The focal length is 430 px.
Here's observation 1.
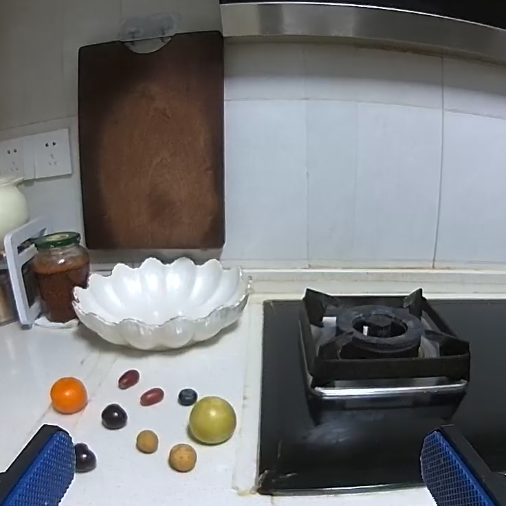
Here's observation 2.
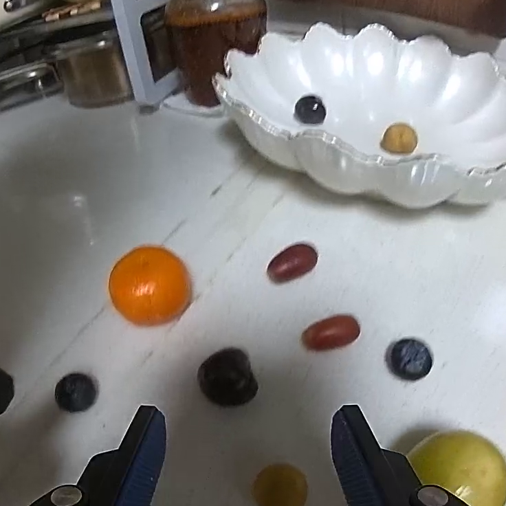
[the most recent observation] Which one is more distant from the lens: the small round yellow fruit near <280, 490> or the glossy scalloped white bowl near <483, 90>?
the glossy scalloped white bowl

